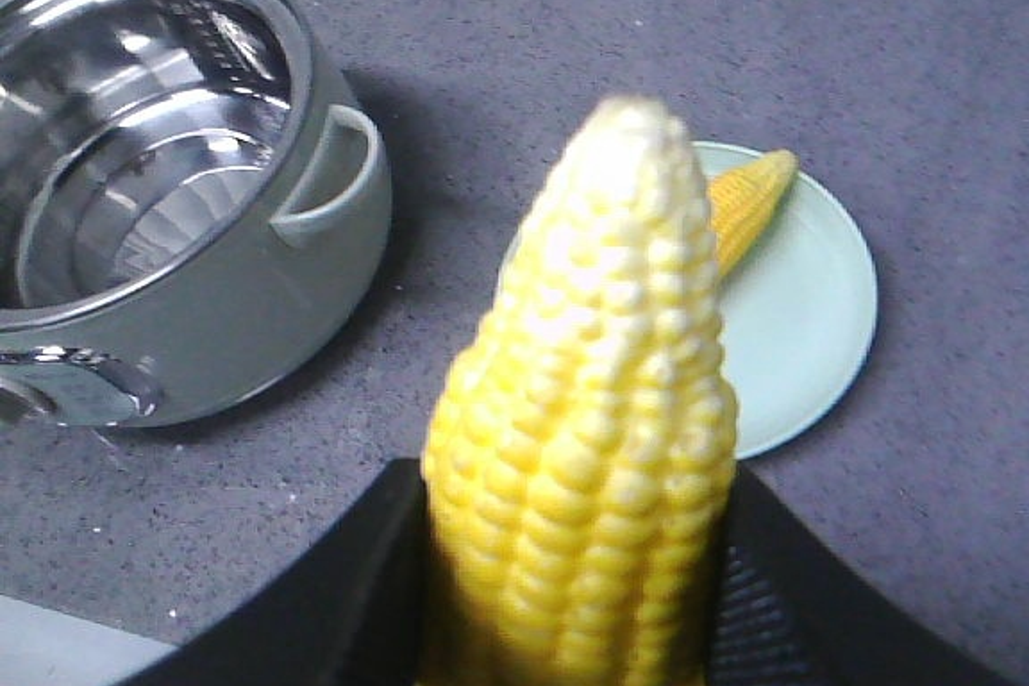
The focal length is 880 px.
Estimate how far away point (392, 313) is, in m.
0.521
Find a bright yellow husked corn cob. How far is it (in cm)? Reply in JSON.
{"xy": [581, 443], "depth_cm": 9.5}
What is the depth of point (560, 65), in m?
0.599
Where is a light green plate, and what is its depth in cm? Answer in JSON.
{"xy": [799, 297], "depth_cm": 46.2}
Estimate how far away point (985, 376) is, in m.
0.448
